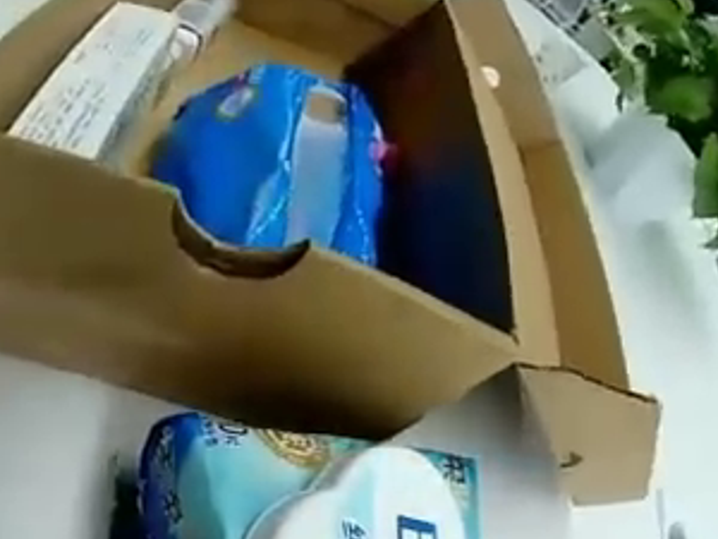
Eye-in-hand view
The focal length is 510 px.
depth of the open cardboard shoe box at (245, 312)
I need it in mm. Around 116 mm
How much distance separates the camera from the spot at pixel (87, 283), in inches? Around 4.2 in
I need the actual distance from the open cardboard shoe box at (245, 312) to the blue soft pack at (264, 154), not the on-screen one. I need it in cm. Around 6.0 cm
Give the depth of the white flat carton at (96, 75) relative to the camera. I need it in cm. Around 13.6 cm
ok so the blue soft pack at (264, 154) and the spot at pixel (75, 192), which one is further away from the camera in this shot The blue soft pack at (264, 154)
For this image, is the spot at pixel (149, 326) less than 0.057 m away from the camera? No
